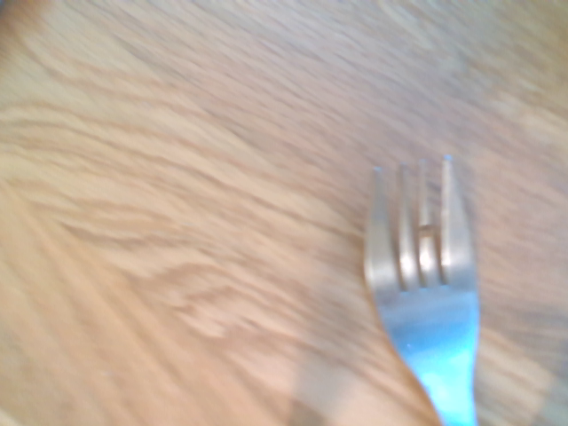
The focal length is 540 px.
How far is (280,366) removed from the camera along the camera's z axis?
0.481ft

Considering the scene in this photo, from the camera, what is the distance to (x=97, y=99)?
0.503ft

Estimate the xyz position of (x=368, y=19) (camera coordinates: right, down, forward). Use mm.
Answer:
(23, -53, 152)

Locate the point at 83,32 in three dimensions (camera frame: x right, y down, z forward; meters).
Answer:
(-0.057, -0.050, 0.155)

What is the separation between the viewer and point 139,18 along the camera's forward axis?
0.155 metres

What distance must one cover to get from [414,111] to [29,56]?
110 millimetres

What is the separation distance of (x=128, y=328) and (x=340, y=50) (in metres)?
0.097

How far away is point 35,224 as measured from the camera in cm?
15.2

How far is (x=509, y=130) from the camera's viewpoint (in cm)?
14.8

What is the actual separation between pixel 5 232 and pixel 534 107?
15.0 centimetres

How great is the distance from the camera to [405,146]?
5.86 inches

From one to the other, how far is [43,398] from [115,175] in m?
0.064

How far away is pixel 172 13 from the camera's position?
0.506 feet

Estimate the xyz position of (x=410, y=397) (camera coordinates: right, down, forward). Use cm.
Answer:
(3.4, 5.1, 14.5)

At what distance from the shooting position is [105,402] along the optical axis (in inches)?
5.84

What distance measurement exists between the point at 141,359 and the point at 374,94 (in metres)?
0.098

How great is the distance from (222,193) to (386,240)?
0.154ft

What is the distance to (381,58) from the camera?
15.1 centimetres
